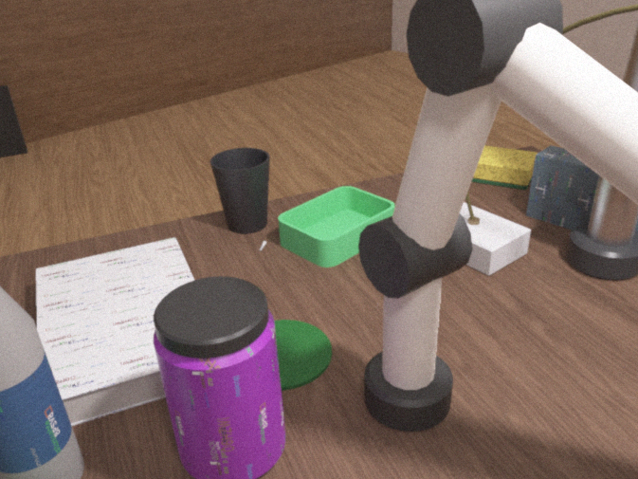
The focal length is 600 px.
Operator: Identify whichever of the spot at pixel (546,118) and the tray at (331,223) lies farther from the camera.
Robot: the tray at (331,223)
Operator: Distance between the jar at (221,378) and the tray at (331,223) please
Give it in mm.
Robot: roughly 431 millimetres
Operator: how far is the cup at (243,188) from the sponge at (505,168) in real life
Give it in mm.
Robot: roughly 383 millimetres
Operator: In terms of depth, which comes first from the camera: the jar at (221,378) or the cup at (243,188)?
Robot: the jar
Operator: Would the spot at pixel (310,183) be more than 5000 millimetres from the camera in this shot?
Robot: no
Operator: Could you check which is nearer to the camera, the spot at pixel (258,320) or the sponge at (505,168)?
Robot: the spot at pixel (258,320)
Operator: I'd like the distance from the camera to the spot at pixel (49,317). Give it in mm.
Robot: roughly 592 millimetres
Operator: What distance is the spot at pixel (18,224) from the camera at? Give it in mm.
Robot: roughly 2573 millimetres
